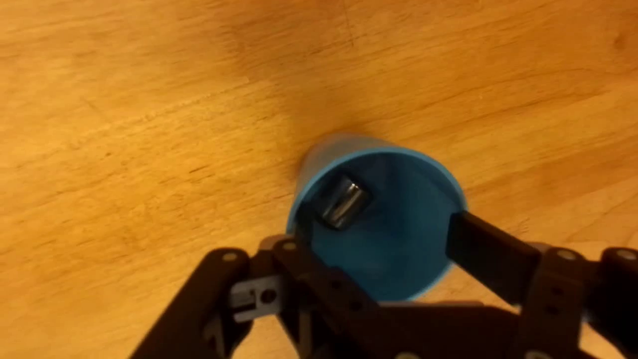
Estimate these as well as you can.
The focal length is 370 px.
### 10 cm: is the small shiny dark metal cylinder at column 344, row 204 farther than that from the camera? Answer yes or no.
Yes

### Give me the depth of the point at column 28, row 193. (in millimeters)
About 201 mm

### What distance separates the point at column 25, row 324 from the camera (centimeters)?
About 22.5 cm

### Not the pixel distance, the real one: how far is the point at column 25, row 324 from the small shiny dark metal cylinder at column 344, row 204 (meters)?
About 0.209 m

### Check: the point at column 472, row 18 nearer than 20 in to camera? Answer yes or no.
Yes

